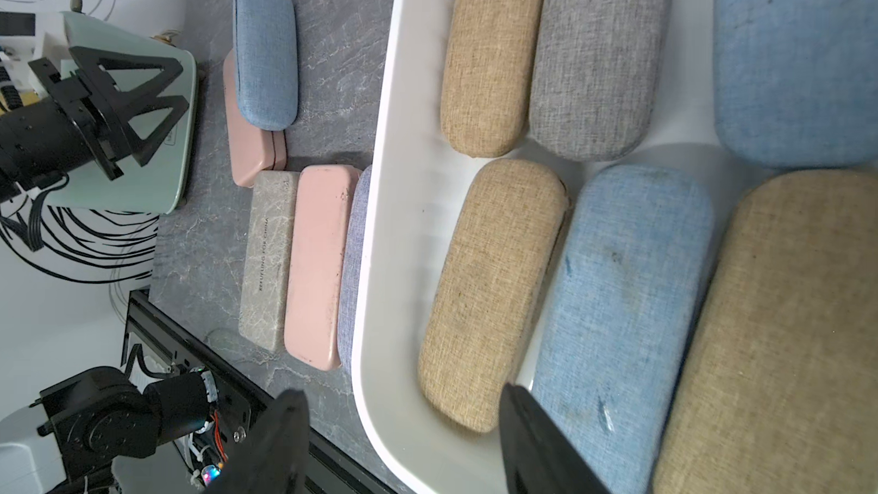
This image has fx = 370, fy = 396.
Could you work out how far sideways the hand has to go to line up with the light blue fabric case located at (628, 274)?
Roughly 0.105 m right for the light blue fabric case located at (628, 274).
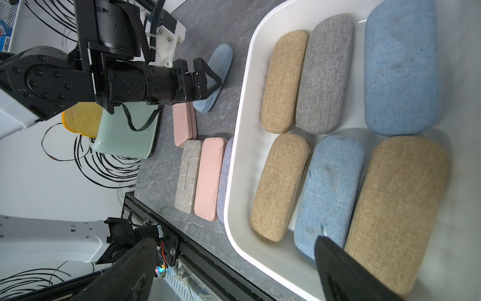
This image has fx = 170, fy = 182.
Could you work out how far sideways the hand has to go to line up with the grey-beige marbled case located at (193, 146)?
Roughly 0.106 m left for the grey-beige marbled case located at (193, 146).
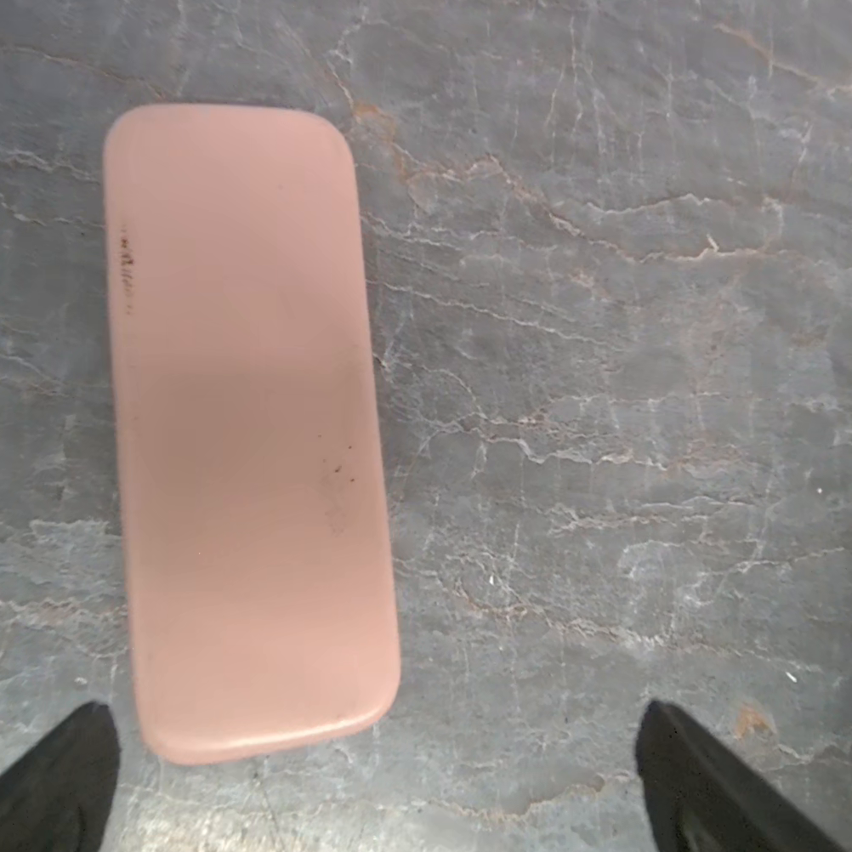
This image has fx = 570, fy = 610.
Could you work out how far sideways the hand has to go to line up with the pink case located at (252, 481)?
Roughly 0.034 m left for the pink case located at (252, 481).
